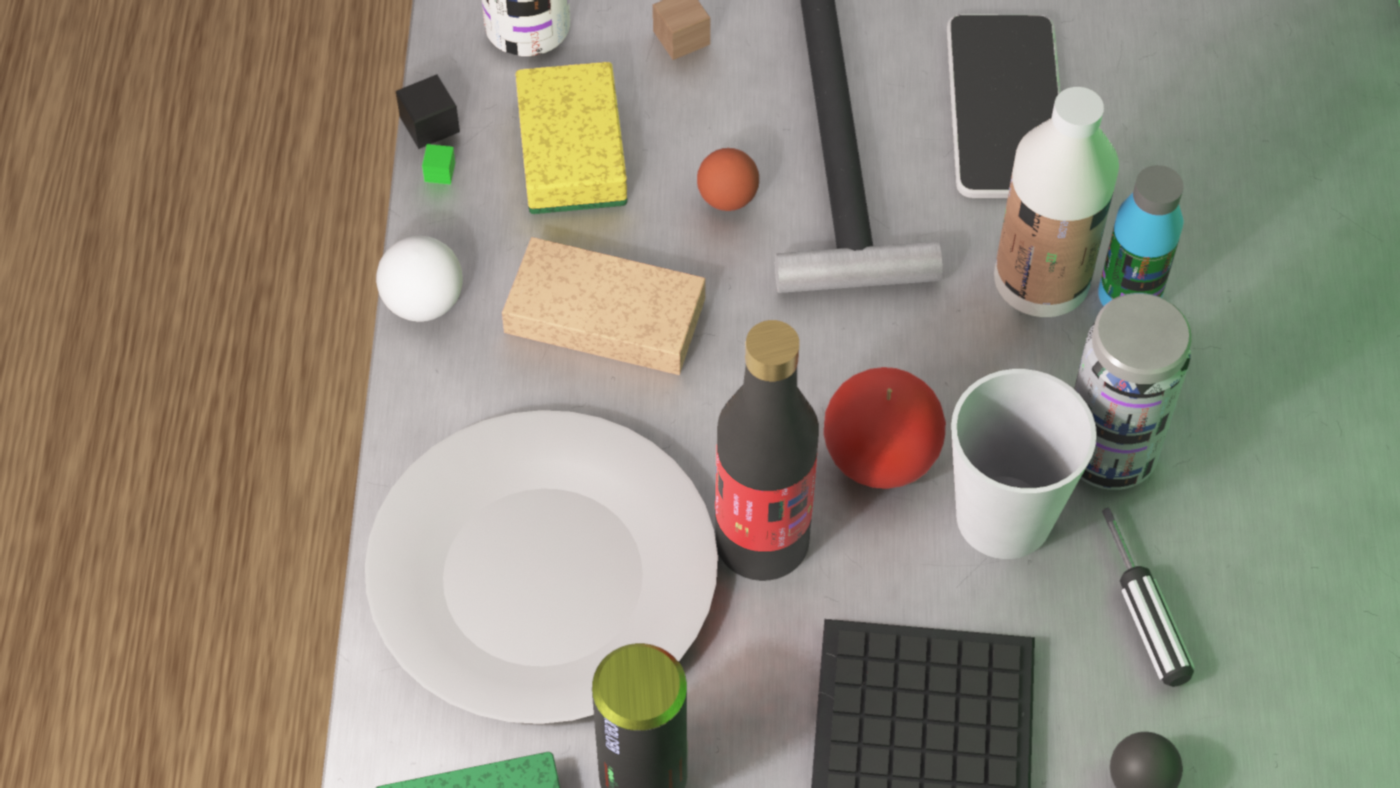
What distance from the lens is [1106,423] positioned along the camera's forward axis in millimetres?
1515

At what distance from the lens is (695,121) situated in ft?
5.706

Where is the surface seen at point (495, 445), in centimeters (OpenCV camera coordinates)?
(-13.1, 3.3, 158.1)

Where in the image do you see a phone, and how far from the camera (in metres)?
(998,93), 1.743 metres

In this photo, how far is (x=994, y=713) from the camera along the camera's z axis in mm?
1484

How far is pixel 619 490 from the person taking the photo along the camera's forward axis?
157.3 centimetres

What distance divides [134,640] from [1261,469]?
122.4cm

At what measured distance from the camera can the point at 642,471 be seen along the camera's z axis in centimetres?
157.2

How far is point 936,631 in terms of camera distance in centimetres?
151.6

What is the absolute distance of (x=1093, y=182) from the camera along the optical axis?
1539mm

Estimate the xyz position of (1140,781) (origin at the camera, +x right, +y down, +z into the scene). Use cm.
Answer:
(25.8, 22.7, 144.2)

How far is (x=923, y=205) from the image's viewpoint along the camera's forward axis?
1702mm

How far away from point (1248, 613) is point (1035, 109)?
0.405 meters

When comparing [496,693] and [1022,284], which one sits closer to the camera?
[496,693]

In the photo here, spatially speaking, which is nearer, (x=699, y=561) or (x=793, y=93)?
(x=699, y=561)

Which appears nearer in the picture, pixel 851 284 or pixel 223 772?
pixel 851 284

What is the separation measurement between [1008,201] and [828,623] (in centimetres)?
30.2

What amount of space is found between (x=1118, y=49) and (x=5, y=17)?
150.3 centimetres
